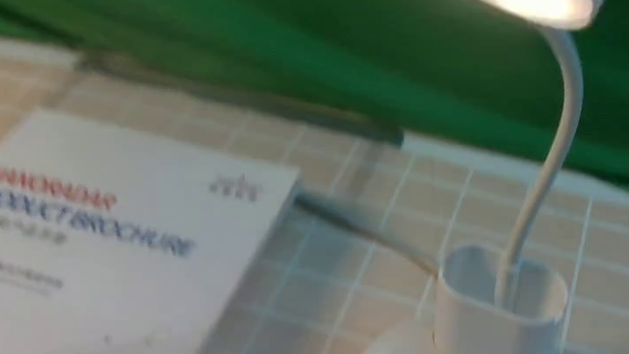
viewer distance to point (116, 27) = 71.0 cm.
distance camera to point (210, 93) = 70.9 cm.
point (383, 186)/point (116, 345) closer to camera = Point (116, 345).
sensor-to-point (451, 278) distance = 43.7 cm.
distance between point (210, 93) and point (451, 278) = 34.2 cm.
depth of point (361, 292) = 54.1 cm.
